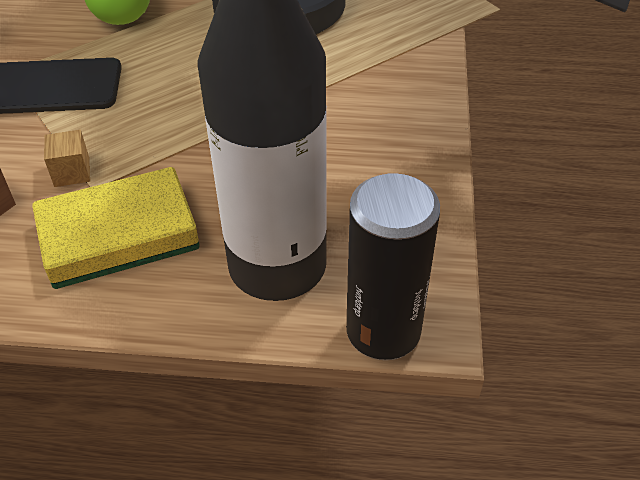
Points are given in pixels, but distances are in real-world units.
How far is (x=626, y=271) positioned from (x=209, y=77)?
154.6cm

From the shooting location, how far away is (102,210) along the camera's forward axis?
60.1cm

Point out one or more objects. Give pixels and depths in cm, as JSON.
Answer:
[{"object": "block", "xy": [66, 158], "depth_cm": 63.3}, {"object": "can", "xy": [389, 263], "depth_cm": 45.7}]

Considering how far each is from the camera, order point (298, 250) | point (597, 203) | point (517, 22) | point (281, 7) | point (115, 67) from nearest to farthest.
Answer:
point (281, 7) → point (298, 250) → point (115, 67) → point (597, 203) → point (517, 22)

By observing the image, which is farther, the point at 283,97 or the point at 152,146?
the point at 152,146

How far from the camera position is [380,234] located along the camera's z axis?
1.448 feet

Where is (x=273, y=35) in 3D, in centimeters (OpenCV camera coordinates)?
(-2.5, -11.1, 42.2)

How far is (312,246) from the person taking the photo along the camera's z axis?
0.547 m

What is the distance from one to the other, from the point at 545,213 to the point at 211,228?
4.687 feet

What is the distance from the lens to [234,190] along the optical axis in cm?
49.7

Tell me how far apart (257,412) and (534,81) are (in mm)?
1301

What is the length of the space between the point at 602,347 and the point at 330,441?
2.015 feet

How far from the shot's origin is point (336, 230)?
620 millimetres

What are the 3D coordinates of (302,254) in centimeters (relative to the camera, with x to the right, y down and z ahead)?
(-1.2, 1.0, 54.4)

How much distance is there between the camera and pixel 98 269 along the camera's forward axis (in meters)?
0.583

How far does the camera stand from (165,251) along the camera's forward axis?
0.595m

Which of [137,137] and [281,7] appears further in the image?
[137,137]

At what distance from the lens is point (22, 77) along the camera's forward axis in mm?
740
